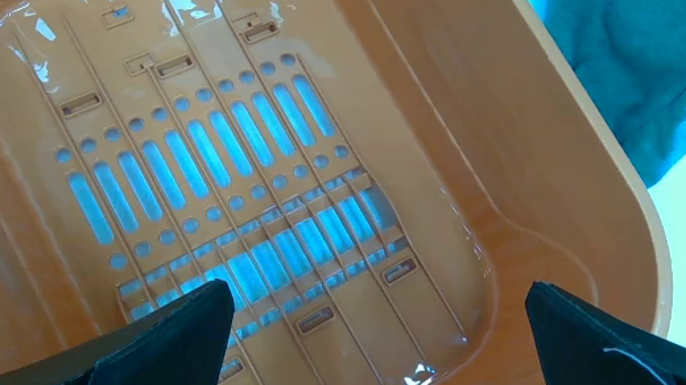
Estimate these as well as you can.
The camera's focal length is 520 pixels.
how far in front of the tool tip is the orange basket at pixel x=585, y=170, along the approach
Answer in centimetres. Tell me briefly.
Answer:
9.5 cm ahead.
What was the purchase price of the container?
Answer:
The purchase price of the container cannot be determined from the photo.
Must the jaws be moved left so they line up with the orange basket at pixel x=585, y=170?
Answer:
no
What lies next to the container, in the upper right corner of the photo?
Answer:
A teal, cloth-like item
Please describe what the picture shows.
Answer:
The picture shows a close view into an orange-brown plastic container with slots and round holes in its base, through which bright blue is visible, with a teal cloth-like item beside it and dark gripper fingers at the bottom edge.
